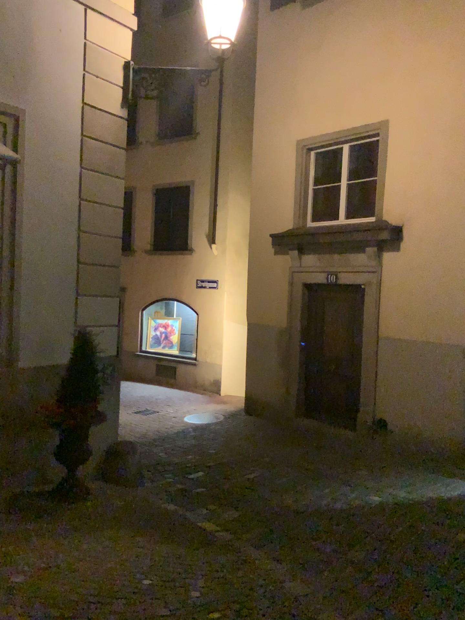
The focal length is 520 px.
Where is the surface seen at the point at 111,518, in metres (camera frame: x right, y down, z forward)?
(-0.96, 1.72, 4.12)

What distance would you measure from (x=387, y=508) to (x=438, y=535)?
25.1 inches

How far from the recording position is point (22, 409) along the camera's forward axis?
4.56 m

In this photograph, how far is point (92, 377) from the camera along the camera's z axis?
15.1ft

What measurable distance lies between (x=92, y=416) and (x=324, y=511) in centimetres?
226

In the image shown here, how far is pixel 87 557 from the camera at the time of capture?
3383 mm

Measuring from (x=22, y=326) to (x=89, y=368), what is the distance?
770 mm

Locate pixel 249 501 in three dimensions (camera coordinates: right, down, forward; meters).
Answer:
(0.17, 1.87, 4.86)

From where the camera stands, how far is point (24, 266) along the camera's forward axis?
4.70 meters

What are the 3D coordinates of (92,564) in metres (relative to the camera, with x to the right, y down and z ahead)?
(-0.89, 1.66, 3.29)

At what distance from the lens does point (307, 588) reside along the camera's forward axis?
330 centimetres

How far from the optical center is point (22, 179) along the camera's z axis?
462 centimetres

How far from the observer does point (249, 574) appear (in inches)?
135

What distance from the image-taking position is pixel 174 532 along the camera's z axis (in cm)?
400

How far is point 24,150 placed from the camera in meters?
4.95
